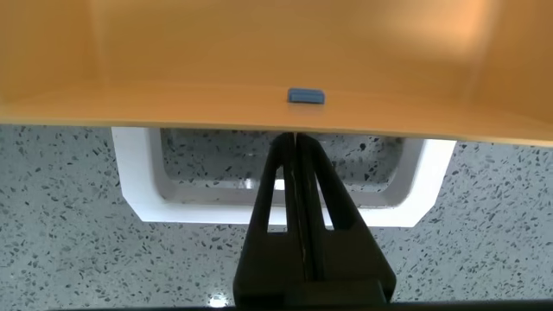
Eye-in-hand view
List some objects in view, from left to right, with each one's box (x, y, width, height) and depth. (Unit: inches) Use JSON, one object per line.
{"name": "orange box", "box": [0, 0, 553, 146], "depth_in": 5.5}
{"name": "blue rectangular block", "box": [288, 88, 37, 17], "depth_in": 4.3}

